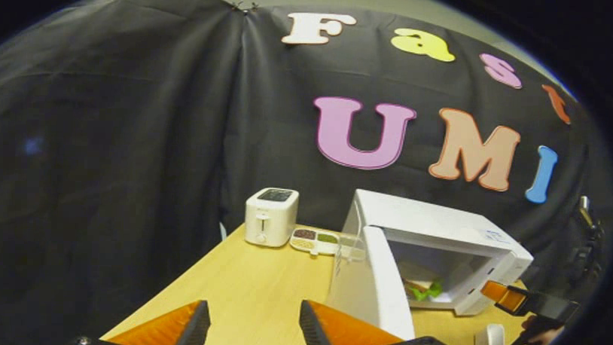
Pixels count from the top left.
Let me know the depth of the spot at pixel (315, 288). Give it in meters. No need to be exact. Looks like 0.49 m.
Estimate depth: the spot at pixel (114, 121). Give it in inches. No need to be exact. Approximately 16 in.
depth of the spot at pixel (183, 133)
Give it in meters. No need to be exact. I'd say 0.63 m.
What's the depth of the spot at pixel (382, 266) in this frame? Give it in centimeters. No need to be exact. 25 cm or so.
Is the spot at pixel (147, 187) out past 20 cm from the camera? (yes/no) Yes.
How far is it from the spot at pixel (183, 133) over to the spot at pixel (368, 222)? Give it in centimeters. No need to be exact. I get 57 cm.
